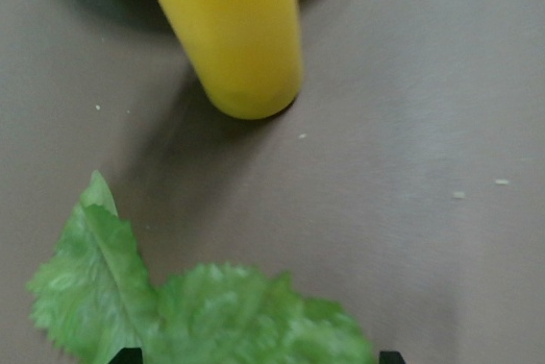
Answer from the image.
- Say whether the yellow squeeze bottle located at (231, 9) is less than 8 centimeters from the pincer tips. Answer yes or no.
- No.
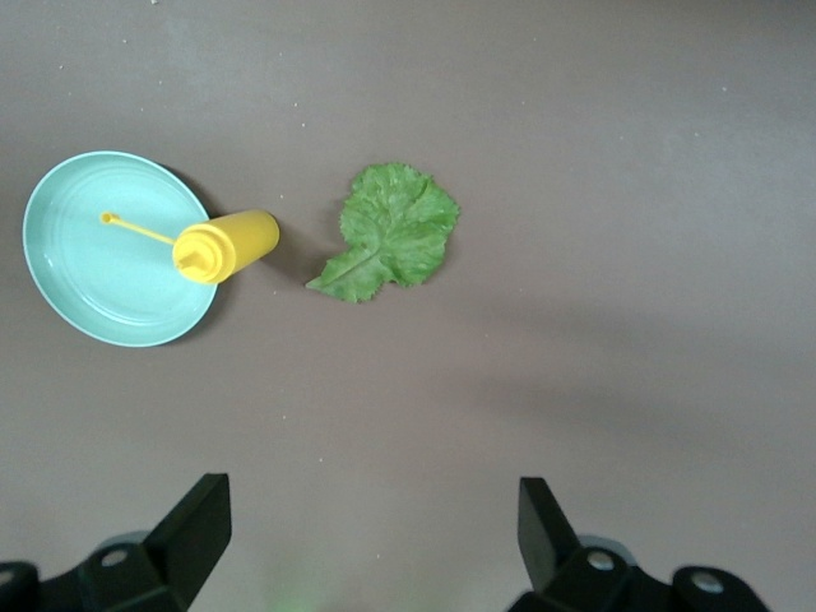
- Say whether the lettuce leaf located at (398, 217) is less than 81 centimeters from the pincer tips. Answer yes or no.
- Yes.
